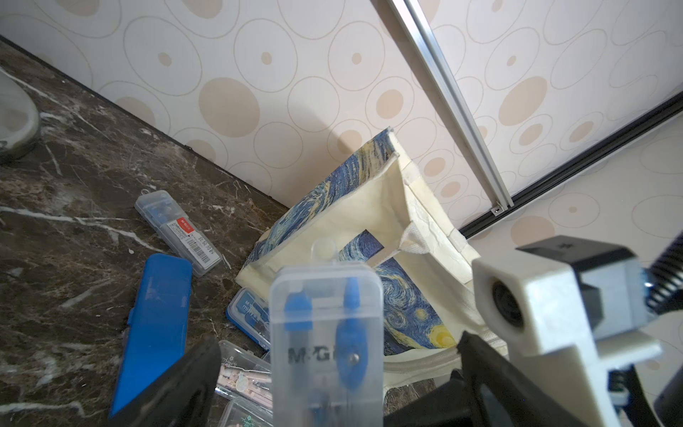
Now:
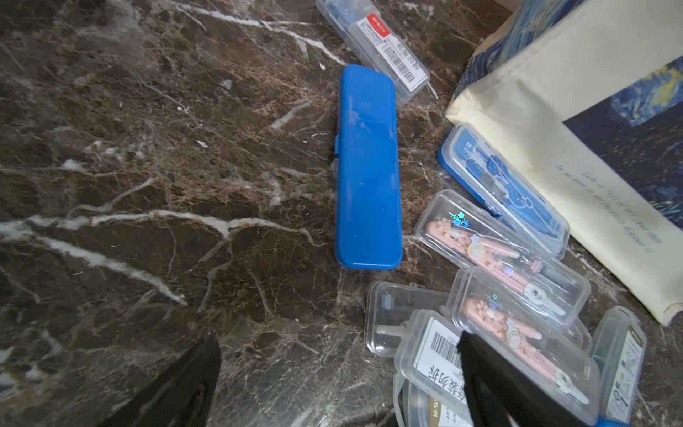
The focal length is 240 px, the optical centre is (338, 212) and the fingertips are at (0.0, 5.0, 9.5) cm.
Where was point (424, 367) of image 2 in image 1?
out of view
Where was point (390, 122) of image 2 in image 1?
[184, 293]
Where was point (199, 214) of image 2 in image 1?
out of view
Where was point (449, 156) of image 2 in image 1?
[232, 312]
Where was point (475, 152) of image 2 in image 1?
[251, 307]
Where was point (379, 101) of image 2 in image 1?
[176, 279]
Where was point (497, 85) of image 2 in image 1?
[261, 267]
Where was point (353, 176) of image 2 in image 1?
[140, 342]
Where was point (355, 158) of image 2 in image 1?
[145, 326]
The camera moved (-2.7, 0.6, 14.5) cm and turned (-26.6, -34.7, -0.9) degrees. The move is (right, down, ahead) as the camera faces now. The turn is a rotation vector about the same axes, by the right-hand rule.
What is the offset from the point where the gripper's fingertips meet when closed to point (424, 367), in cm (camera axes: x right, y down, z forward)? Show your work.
In image 1: out of view, so can't triangulate
Estimated depth ≈ 14.0 cm
Right of the camera ≈ 5.0 cm
Down from the camera ≈ 8.4 cm
From the fingertips = (right, down, depth) − fingertips = (5.0, 8.4, 14.0) − (0.0, 5.0, 9.5) = (5.0, 3.4, 4.5) cm
Between the fingers? no
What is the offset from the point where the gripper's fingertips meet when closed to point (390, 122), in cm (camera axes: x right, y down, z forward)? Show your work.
In image 1: (184, 293)
Lens distortion: small, but non-square pixels can throw off triangulation
Estimated depth ≈ 20.3 cm
Right of the camera ≈ 4.4 cm
Down from the camera ≈ -7.2 cm
From the fingertips = (right, down, depth) − fingertips = (4.4, -7.2, 20.3) − (0.0, 5.0, 9.5) = (4.4, -12.2, 10.8) cm
Between the fingers? no
